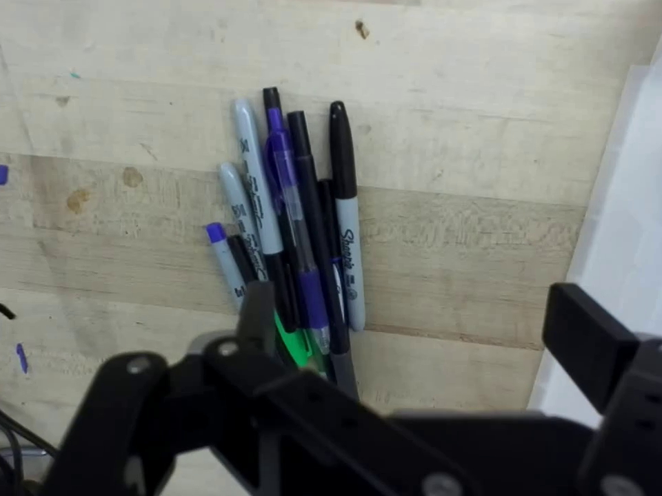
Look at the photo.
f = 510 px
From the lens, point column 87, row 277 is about 32 cm away.
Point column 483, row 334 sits 31 cm from the camera.
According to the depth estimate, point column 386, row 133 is 27 cm from the camera.
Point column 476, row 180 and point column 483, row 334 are 10 cm apart.
